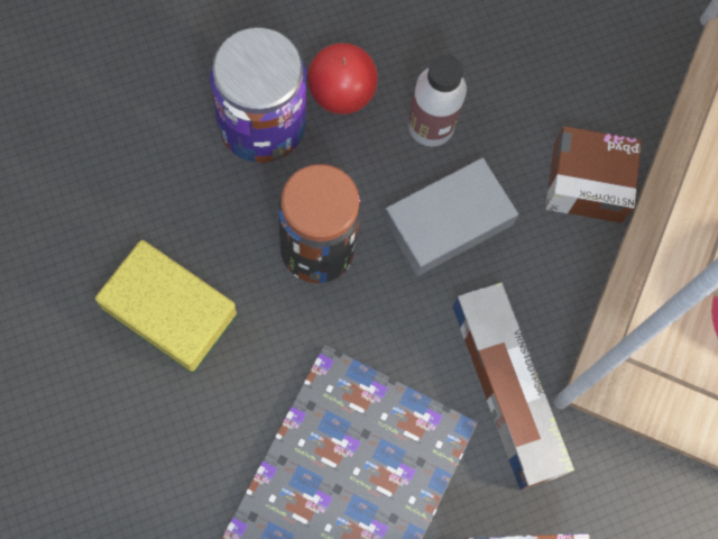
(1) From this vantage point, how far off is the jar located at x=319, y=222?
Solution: 0.923 metres
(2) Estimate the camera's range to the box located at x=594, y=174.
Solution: 1.043 metres
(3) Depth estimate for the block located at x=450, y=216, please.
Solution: 1.037 metres
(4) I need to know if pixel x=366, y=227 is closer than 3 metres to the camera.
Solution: Yes
